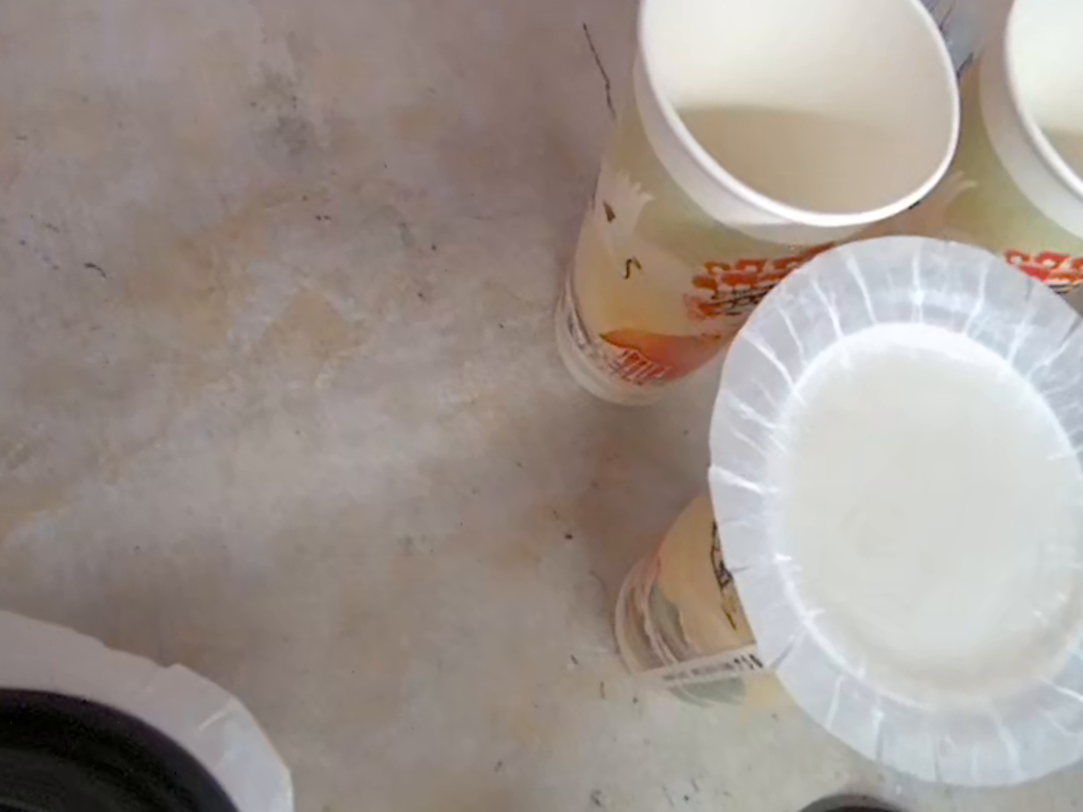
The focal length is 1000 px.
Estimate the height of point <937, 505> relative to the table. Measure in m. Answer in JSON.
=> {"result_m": 0.166}
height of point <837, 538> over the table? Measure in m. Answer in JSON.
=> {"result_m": 0.167}
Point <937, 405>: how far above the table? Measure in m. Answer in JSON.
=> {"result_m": 0.168}
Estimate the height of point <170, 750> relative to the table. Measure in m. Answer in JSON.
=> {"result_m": 0.176}
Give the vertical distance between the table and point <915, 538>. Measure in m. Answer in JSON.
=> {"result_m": 0.166}
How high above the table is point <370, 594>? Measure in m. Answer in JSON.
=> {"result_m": 0.000}
